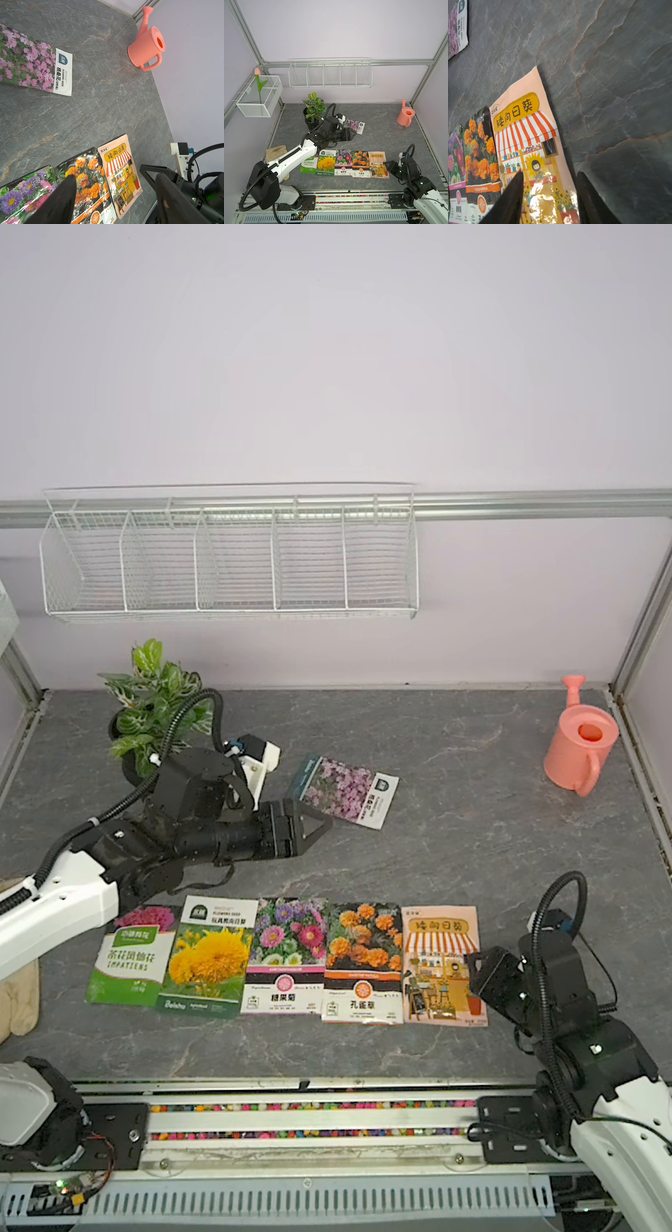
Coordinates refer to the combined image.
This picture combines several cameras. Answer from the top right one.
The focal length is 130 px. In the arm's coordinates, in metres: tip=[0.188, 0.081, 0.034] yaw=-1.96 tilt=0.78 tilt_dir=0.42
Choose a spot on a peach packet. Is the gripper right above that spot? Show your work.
Peach packet: pixel (529, 139)
Going straight down, the gripper lands at: (565, 169)
Gap right in the picture ≈ -0.043 m
Gap up in the picture ≈ 0.021 m
Picture right, in the arm's axes = (cos(yaw), sin(yaw)) = (cos(-1.96), sin(-1.96)) = (-0.379, -0.925)
Picture up, in the arm's axes = (-sin(yaw), cos(yaw)) = (0.925, -0.379)
Move = gap right × picture right + gap up × picture up = -0.043 × (-0.379, -0.925) + 0.021 × (0.925, -0.379) = (0.036, 0.032) m
New position = tip + move = (0.188, 0.081) + (0.036, 0.032) = (0.224, 0.113) m
Length of the move = √(0.036² + 0.032²) = 0.048 m
Lined up (within 0.02 m)? 0.048 ≥ 0.02, so no
